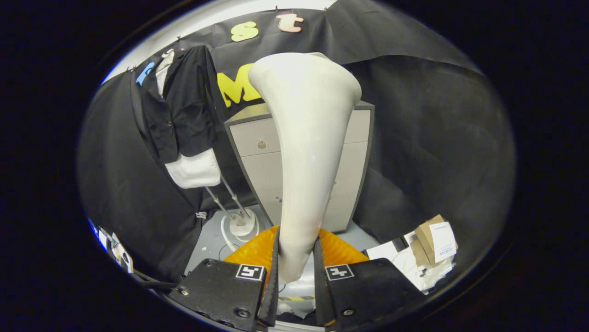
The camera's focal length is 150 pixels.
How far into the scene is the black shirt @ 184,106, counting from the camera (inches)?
Roughly 16.1 inches from the viewpoint.

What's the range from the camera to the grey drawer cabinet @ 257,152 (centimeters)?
52.1 centimeters.

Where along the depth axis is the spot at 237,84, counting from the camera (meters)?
About 0.749 meters from the camera.

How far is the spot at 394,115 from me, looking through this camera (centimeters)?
58.5 centimeters.

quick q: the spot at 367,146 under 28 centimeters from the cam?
No.

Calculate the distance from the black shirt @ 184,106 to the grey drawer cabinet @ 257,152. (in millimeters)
It comes to 403 millimeters.

